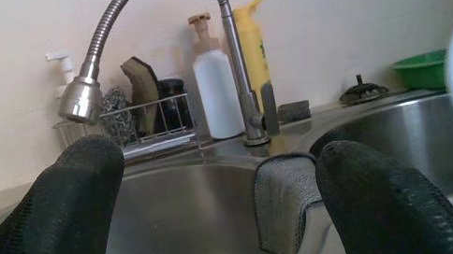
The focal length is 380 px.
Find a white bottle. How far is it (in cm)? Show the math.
Position in the image: (214, 77)
Edges: (198, 15), (229, 137)
Size in pixels = sqrt((229 - 198)^2 + (137 - 15)^2) = 126 px
Real size ≈ 19.1 cm
Depth = focal length * real size / size in pixels = 380 * 19.1 / 126 = 57.6 cm
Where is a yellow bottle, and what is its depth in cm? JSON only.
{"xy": [249, 32], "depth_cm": 58.5}
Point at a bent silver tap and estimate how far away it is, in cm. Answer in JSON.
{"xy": [80, 99], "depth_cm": 36.6}
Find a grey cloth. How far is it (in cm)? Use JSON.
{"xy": [284, 189], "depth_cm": 36.3}
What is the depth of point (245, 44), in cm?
58.2
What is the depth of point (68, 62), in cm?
57.1
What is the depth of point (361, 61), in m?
0.660
